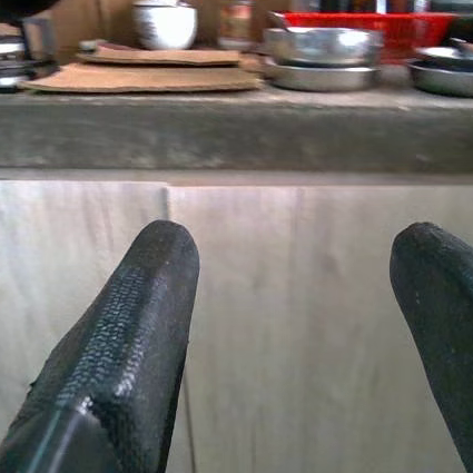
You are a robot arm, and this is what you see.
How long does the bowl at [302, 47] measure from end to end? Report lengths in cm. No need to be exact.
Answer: Maybe 14 cm.
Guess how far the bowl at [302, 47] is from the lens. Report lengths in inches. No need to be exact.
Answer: 21 in or so.
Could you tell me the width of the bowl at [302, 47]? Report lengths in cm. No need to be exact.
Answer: About 4 cm across.
